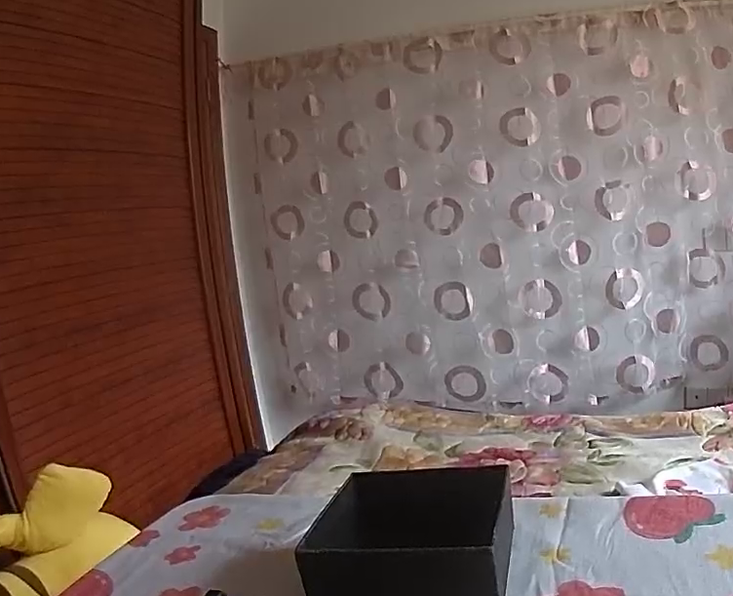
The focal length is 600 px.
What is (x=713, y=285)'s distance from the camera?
1.907 metres

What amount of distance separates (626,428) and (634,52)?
142.6cm

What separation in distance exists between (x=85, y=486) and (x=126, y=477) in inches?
15.53

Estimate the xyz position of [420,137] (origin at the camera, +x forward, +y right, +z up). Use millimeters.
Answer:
(2241, 184, 618)

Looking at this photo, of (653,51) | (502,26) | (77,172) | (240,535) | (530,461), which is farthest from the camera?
(502,26)

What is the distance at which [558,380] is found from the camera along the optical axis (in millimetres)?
2156

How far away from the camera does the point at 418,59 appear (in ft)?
7.263

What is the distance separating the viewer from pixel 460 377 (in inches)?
90.02

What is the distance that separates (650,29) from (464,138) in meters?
0.817

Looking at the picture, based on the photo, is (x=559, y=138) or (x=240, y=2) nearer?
(x=559, y=138)

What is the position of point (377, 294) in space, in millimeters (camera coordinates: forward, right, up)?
(2366, 43, 15)

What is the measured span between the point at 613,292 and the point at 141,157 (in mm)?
1623

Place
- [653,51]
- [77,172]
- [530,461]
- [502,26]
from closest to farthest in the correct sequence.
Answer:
[77,172], [530,461], [653,51], [502,26]

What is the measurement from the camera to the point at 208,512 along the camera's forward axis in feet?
1.906

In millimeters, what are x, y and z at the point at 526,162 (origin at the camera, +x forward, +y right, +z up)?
(2114, 560, 510)

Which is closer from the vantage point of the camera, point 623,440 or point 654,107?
point 623,440

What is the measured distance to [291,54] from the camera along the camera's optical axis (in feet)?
7.833

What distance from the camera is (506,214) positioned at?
7.083 feet

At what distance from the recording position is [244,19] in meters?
2.460

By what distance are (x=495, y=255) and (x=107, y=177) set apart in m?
1.437

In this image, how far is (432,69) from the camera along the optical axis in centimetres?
219.9

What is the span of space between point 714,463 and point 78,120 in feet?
4.849

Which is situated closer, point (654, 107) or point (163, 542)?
point (163, 542)
